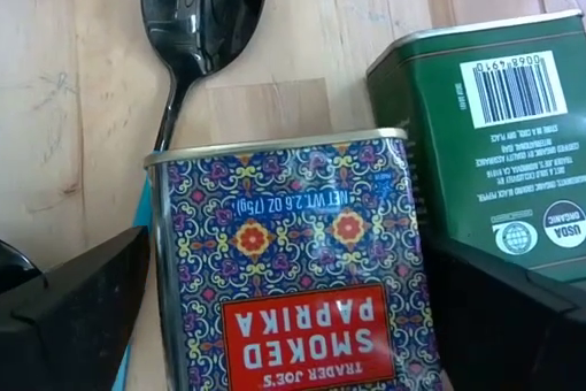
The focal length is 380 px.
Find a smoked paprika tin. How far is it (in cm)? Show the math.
Position in the image: (307, 266)
Edge pixels: (157, 284), (422, 258)
Size in the image = sqrt((422 - 157)^2 + (284 - 258)^2) = 266 px
Physical size: about 6.1 cm
Distance from the camera = focal length * physical size / size in the image = 380 * 6.1 / 266 = 8.7 cm
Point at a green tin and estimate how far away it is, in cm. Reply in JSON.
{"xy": [488, 128], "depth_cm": 9.4}
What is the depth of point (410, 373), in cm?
8.3
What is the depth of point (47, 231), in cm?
13.1
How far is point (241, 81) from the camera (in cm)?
13.6
